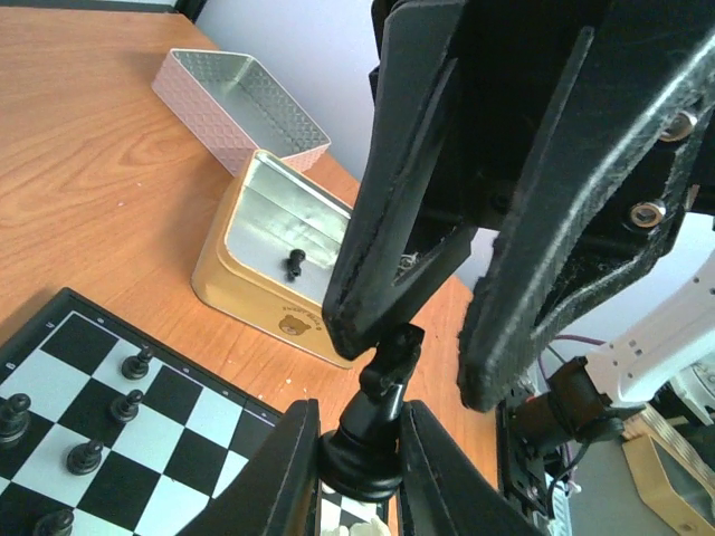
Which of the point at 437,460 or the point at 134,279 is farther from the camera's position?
the point at 134,279

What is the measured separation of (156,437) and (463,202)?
23.5 centimetres

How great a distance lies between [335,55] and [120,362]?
23.80 inches

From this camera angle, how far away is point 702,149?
11.0 centimetres

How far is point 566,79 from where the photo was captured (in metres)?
0.07

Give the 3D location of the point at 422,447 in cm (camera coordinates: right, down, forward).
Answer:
(1.1, 2.9, 7.1)

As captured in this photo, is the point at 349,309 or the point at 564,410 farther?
the point at 564,410

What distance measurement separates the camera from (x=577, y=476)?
0.61m

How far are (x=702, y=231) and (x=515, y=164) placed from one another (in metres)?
0.71

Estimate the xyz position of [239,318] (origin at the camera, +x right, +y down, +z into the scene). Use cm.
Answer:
(-9.9, 4.3, 37.8)

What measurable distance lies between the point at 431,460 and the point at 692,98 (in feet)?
0.25

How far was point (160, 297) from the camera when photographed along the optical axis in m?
0.34

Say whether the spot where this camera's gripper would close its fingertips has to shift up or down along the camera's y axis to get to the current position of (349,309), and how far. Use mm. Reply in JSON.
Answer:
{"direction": "up", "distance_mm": 28}

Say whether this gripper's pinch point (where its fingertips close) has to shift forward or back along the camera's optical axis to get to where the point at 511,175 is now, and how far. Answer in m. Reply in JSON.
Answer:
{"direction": "forward", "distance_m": 0.031}

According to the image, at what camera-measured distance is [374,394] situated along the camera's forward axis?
3.25 inches

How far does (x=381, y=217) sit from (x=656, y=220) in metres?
0.07

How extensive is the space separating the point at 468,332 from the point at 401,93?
51 millimetres

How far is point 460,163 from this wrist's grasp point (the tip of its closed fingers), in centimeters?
6.9

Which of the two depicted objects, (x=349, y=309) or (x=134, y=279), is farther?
(x=134, y=279)

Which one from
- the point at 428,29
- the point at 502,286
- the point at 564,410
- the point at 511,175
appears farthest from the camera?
the point at 564,410

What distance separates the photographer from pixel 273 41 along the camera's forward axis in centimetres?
72.0

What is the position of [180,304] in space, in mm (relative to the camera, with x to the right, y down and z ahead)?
(-139, 28, 348)

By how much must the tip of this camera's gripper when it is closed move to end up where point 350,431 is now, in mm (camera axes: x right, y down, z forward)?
(-2, -4, -12)

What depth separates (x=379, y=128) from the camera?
86 mm

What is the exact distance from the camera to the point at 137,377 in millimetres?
271

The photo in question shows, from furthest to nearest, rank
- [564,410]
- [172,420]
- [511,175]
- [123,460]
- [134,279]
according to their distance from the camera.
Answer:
[564,410] > [134,279] > [172,420] > [123,460] > [511,175]

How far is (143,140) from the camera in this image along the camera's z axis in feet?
1.43
